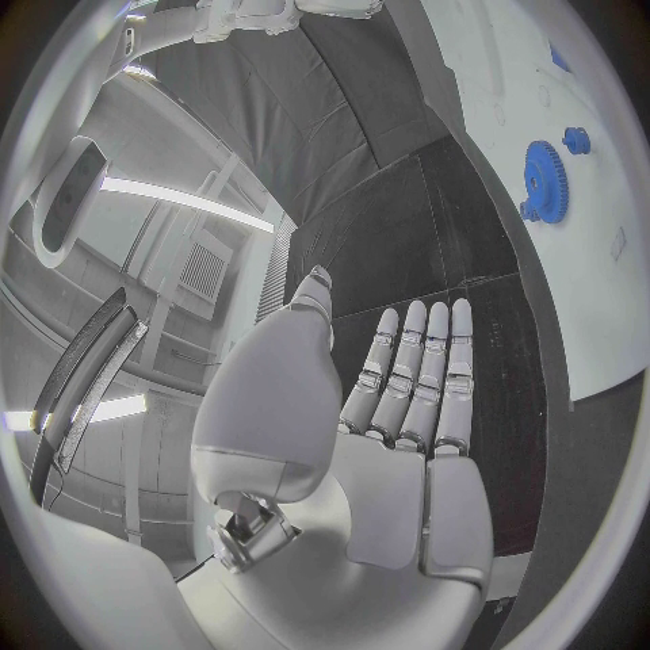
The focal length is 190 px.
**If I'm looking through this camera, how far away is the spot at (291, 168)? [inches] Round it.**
Around 42 inches.

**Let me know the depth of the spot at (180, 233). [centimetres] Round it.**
Around 154 centimetres.

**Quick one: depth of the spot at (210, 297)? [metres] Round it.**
Around 1.84 metres.

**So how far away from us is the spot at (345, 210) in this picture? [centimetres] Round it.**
Around 106 centimetres.

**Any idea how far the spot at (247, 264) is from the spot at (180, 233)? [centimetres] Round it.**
Around 87 centimetres.

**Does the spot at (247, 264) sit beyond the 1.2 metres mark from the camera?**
Yes.

